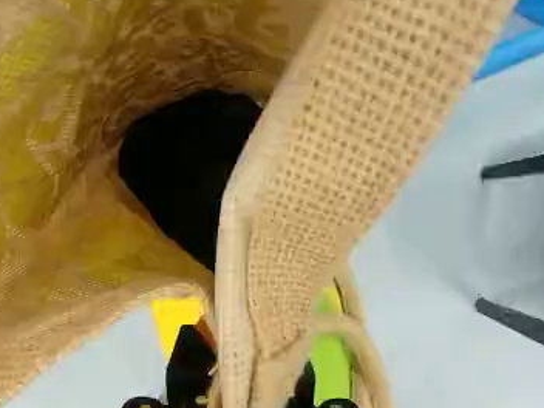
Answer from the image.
Looking at this photo, what's the depth of the spot at pixel (504, 218) (inches)?

45.8 inches

Find the real distance, not the image one, between the spot at pixel (504, 218) and the spot at pixel (450, 254). (in inches)

7.2 inches

Check whether the distance from the camera to the spot at pixel (450, 254) exceeds 80 inches. Write 1 for yes and 0 for no.

0

